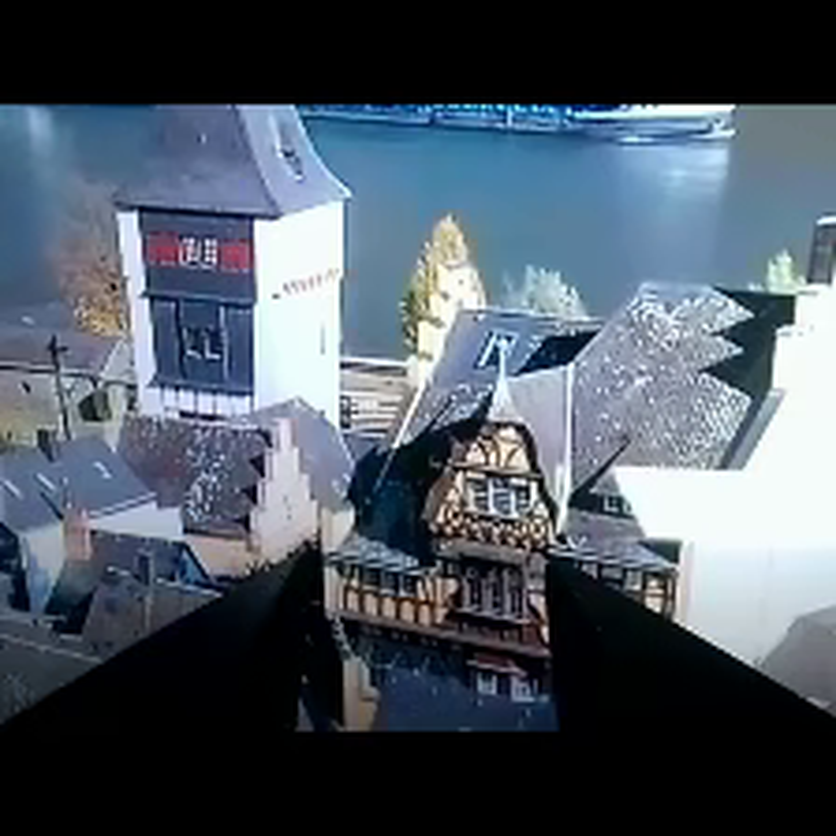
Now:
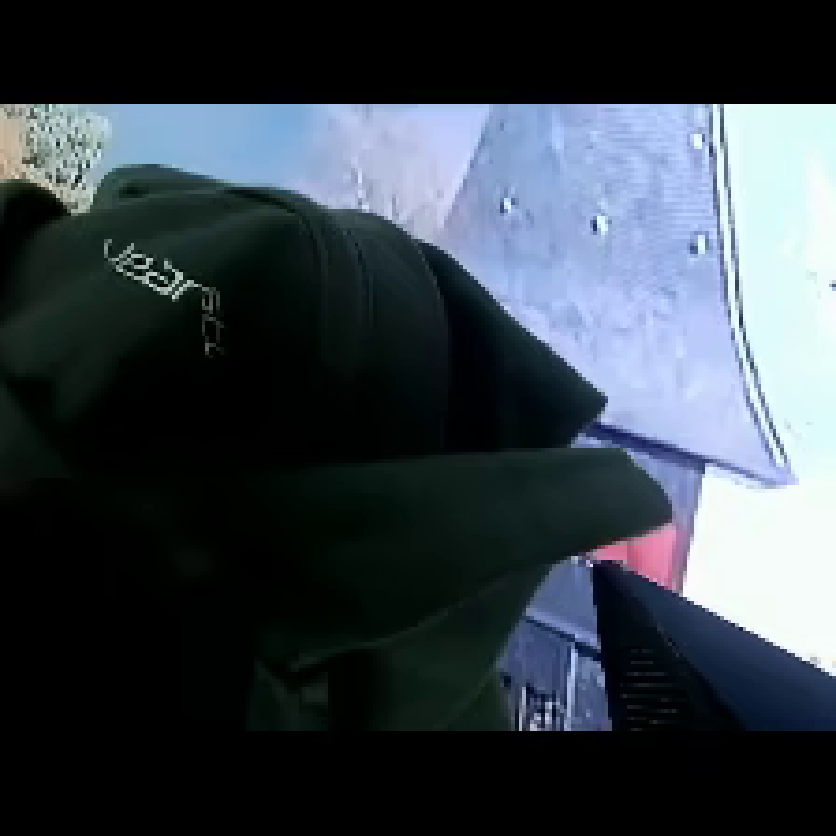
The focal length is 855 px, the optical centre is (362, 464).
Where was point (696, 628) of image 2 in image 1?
on the gripper
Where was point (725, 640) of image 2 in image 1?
on the gripper
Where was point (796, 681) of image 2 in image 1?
on the gripper
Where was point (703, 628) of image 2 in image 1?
on the gripper
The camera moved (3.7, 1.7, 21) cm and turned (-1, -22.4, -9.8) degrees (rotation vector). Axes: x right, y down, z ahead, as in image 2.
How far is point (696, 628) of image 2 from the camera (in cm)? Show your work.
In image 1: it moves with the camera, so can't triangulate
Depth by eye ≈ 13.8 cm
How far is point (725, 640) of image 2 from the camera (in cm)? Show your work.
In image 1: it moves with the camera, so can't triangulate
Depth by eye ≈ 13.2 cm
